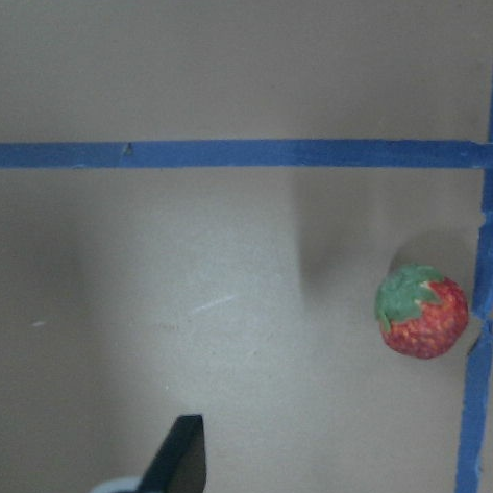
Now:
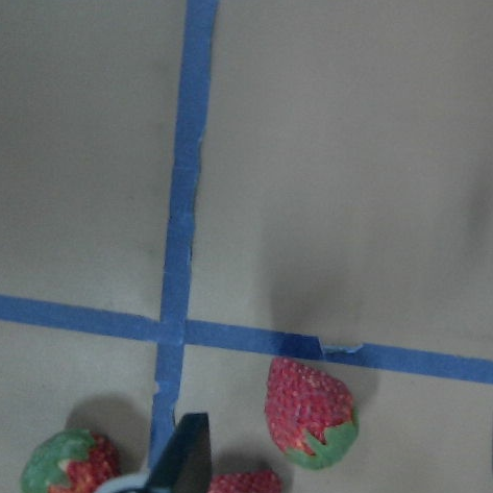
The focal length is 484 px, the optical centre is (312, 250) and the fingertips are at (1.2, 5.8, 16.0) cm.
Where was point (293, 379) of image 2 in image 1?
out of view
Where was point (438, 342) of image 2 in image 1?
out of view
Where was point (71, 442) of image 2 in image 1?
[422, 268]
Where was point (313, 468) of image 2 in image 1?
out of view
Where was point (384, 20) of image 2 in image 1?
out of view
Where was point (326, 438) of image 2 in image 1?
out of view
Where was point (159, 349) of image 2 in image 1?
[486, 175]
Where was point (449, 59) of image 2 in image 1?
out of view
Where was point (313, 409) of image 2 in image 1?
out of view
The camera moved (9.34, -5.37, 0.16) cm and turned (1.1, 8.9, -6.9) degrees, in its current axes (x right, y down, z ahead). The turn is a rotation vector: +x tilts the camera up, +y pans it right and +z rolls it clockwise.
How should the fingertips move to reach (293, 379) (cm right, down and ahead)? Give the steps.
Match in image 1: out of view, so can't triangulate
Estimated depth ≈ 16.4 cm
Right of the camera = (x − centre x) × depth ÷ focal length = (293 − 312) × 16.4 ÷ 484 = -0.6 cm
Down from the camera = (y − centre y) × depth ÷ focal length = (379 − 250) × 16.4 ÷ 484 = 4.4 cm
From the fingertips = (right, down, depth) − fingertips = (-0.6, 4.4, 16.4) − (1.2, 5.8, 16.0) = (-1.8, -1.4, 0.4) cm
Would closing now pinch that exact spot? maybe
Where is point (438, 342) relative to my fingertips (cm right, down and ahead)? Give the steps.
Match in image 1: out of view, so can't triangulate
Estimated depth ≈ 17.8 cm
Right of the camera = (x − centre x) × depth ÷ focal length = (438 − 312) × 17.8 ÷ 484 = 4.6 cm
Down from the camera = (y − centre y) × depth ÷ focal length = (342 − 250) × 17.8 ÷ 484 = 3.4 cm
From the fingertips = (right, down, depth) − fingertips = (4.6, 3.4, 17.8) − (1.2, 5.8, 16.0) = (3.4, -2.4, 1.8) cm
Would closing now pinch that exact spot? no
